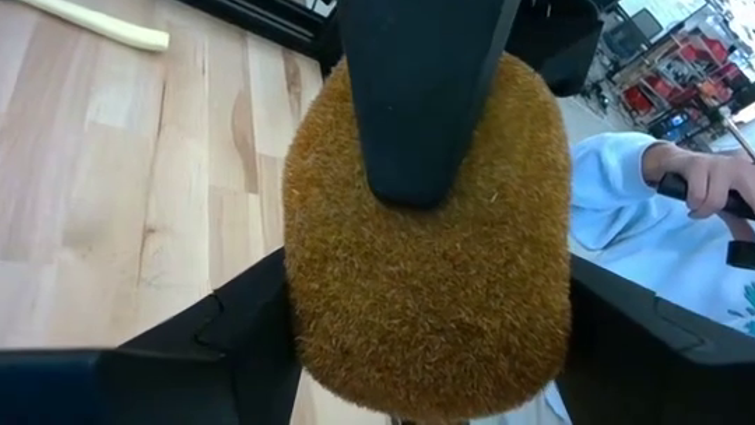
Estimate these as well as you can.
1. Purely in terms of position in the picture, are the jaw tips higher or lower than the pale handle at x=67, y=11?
lower
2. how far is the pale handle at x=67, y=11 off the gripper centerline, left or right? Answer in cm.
left: 25.7
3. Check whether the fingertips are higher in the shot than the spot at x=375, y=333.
yes
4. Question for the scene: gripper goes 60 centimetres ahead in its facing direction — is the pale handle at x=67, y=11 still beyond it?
no
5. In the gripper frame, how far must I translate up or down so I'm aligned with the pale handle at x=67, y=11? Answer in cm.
up: 5.8
